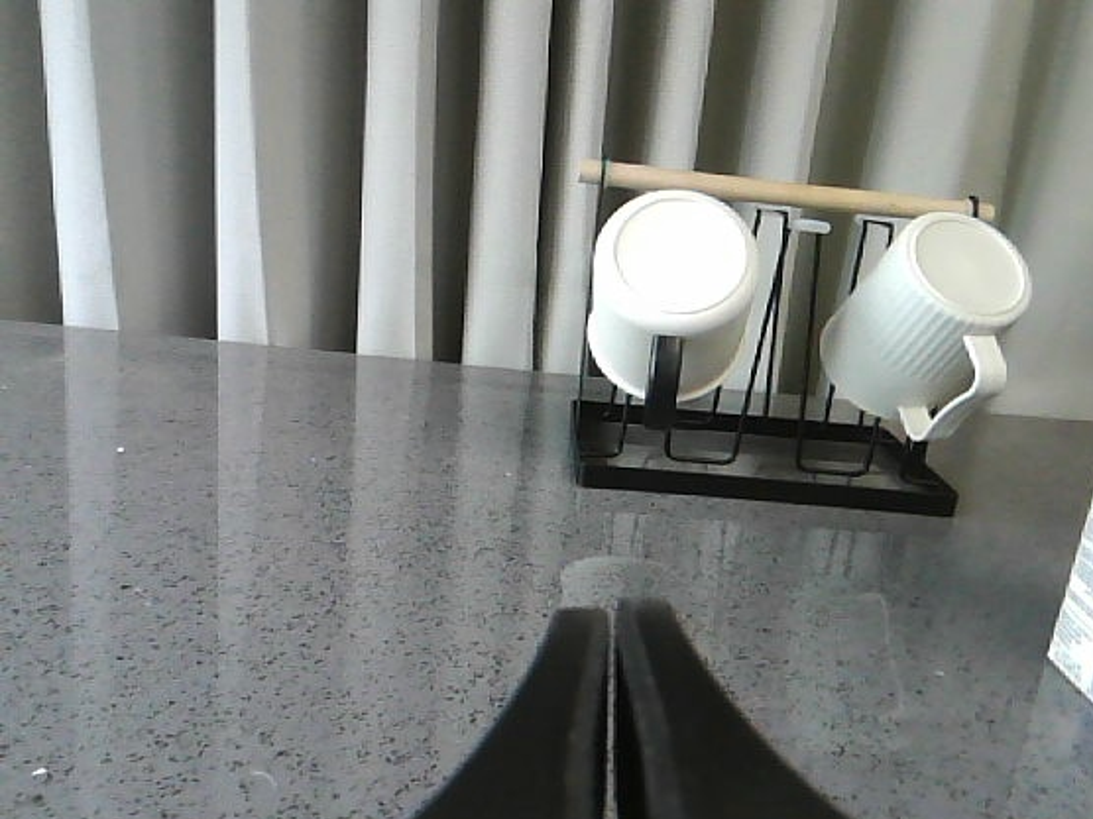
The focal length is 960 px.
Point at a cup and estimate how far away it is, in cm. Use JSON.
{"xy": [911, 352], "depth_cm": 51.4}
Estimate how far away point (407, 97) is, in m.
0.71
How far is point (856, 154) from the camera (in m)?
0.77
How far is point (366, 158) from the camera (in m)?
0.72
